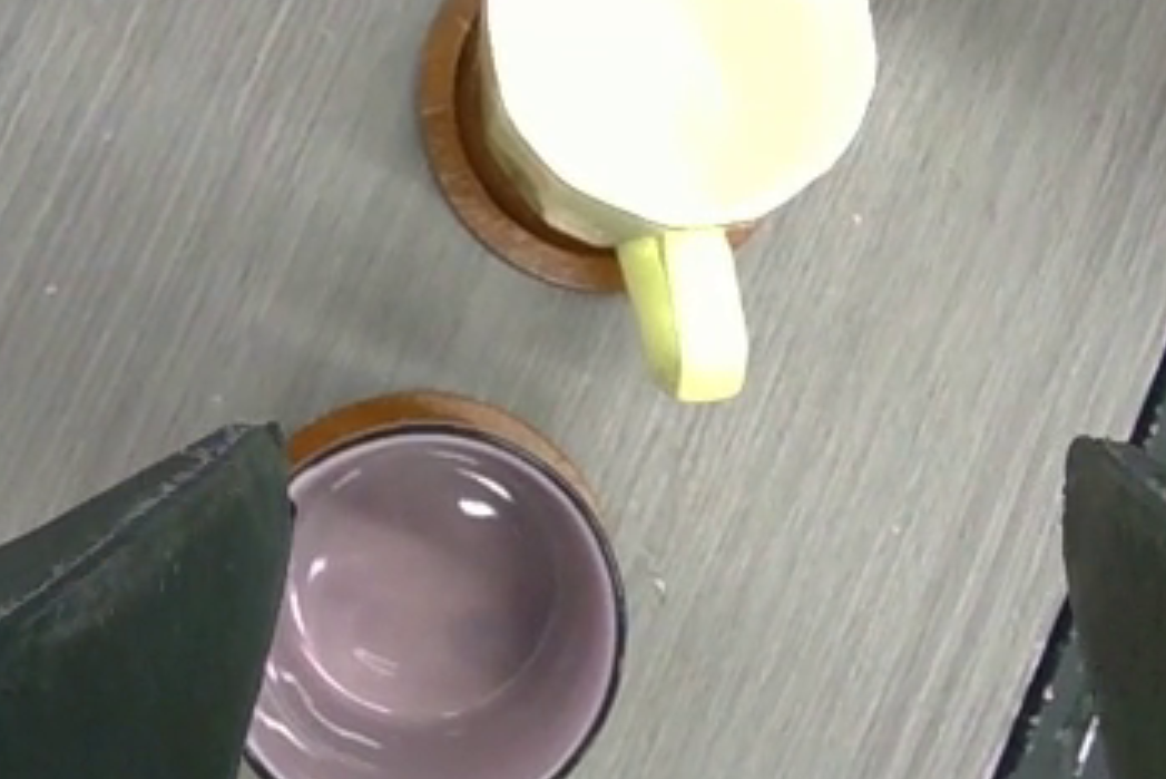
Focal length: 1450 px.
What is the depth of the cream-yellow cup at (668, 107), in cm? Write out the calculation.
Physical size ≈ 7.6 cm
Edges: (484, 24), (819, 176)
Apparent size = sqrt((819 - 484)^2 + (176 - 24)^2) = 368 px
Distance = focal length * physical size / apparent size = 1450 * 7.6 / 368 = 29.9 cm
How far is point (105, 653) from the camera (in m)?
0.10
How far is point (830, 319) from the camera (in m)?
0.43
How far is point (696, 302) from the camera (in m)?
0.31
